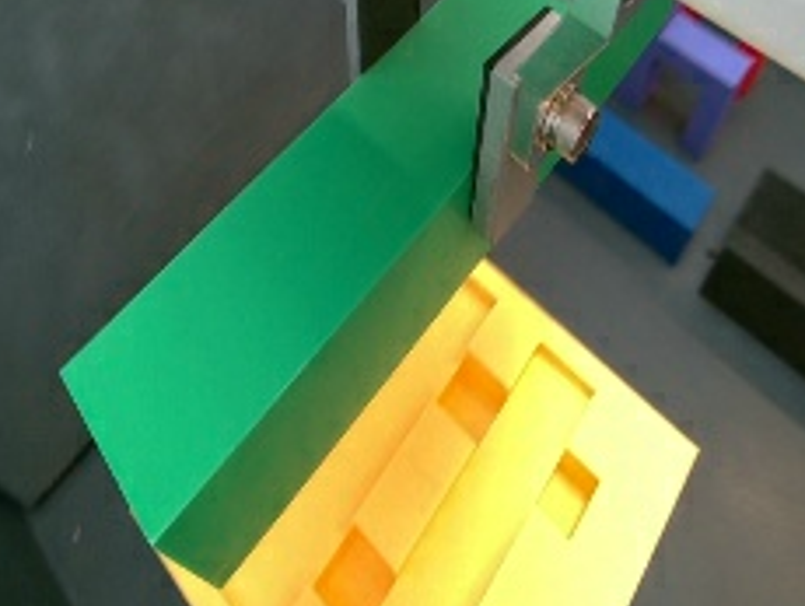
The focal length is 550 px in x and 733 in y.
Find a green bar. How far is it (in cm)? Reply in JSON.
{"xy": [222, 387], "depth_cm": 11.6}
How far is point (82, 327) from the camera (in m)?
0.366
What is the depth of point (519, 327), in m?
0.345
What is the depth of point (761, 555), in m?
0.333
